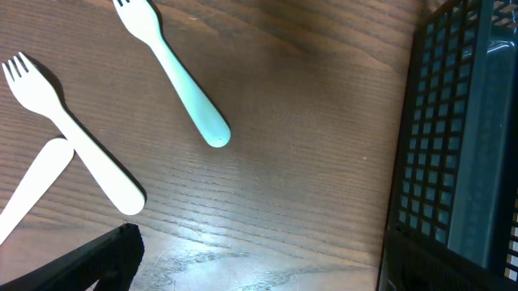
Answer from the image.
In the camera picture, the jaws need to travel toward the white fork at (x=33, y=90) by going up.
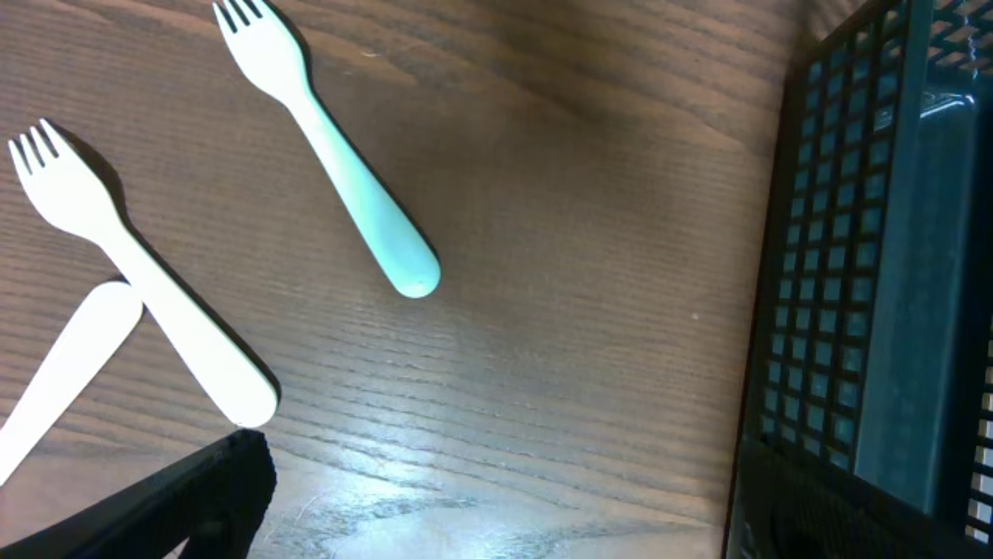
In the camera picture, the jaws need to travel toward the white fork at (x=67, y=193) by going up.
